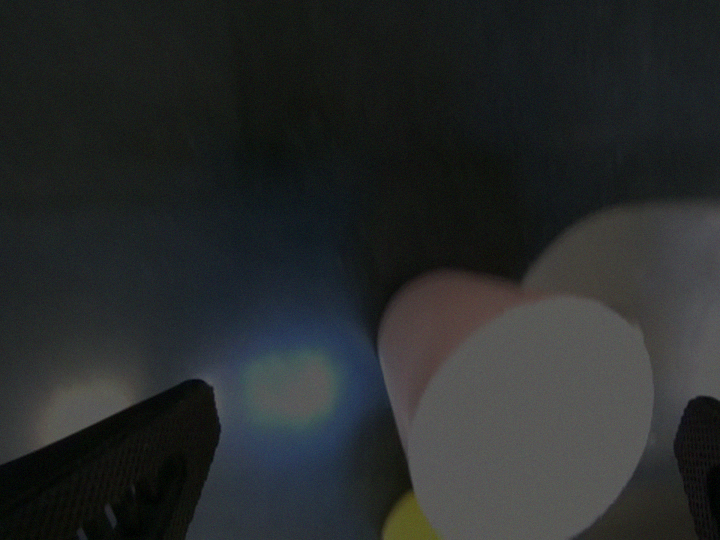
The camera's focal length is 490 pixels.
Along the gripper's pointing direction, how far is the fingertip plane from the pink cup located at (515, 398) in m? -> 0.028 meters.
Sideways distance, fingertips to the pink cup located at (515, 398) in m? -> Right: 0.022 meters.
